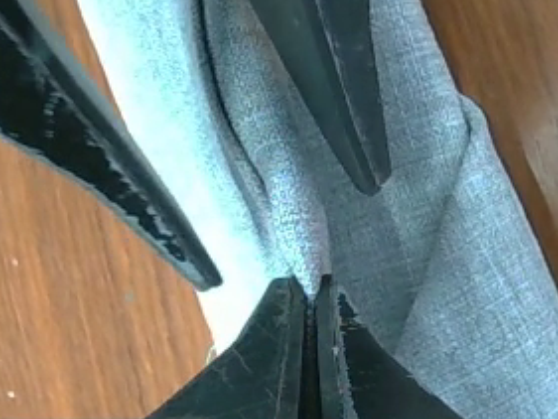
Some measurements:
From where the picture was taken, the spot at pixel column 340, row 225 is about 183 millimetres away.
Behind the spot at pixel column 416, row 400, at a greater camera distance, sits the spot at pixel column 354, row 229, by 96 millimetres.
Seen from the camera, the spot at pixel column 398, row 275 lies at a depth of 182 millimetres.
